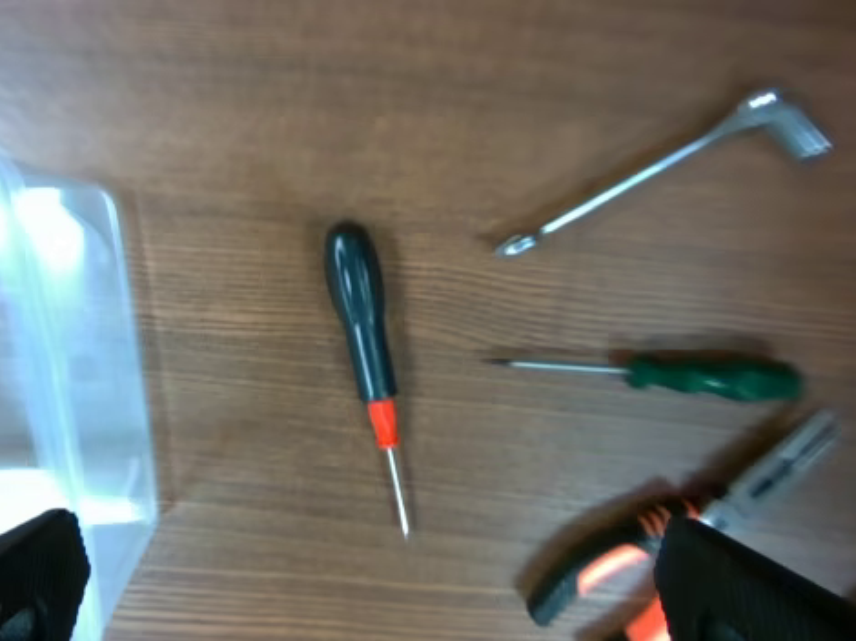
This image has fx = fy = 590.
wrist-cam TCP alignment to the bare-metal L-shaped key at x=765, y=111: 15.8 cm right / 5.2 cm up
